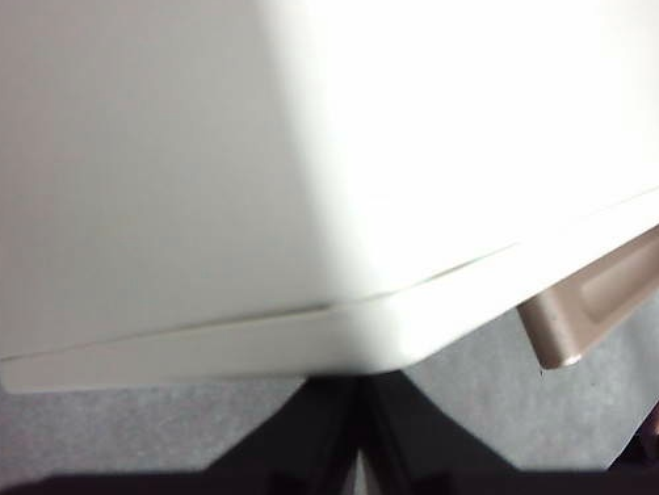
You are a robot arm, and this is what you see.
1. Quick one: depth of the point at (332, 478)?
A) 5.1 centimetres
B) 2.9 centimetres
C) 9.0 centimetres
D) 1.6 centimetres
C
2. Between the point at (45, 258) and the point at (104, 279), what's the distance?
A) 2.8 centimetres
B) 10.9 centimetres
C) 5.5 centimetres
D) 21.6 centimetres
A
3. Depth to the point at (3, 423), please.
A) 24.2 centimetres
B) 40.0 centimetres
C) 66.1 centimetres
A
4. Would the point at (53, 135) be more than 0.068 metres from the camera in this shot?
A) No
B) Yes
B
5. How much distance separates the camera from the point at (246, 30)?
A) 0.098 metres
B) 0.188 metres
A
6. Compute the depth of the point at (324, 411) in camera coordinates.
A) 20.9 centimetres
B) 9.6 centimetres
B
